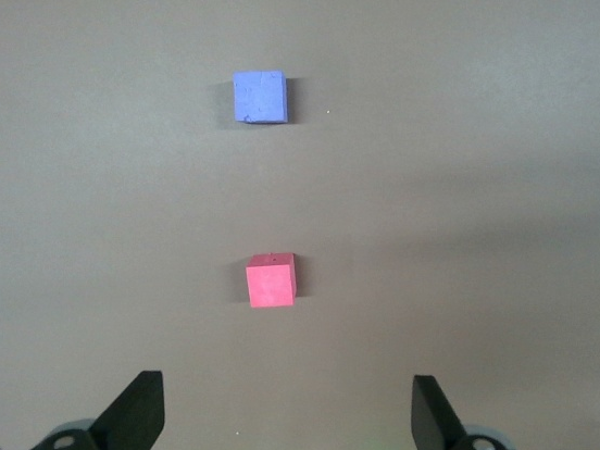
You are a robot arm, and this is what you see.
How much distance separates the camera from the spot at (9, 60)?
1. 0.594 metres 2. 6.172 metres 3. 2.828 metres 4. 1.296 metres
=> 1. 0.594 metres
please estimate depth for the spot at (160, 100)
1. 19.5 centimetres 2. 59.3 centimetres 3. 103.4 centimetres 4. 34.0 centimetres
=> 2. 59.3 centimetres
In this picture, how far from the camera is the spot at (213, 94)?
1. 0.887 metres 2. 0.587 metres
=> 2. 0.587 metres
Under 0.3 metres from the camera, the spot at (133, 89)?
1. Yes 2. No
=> 2. No
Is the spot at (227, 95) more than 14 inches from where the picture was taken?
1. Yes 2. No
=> 1. Yes
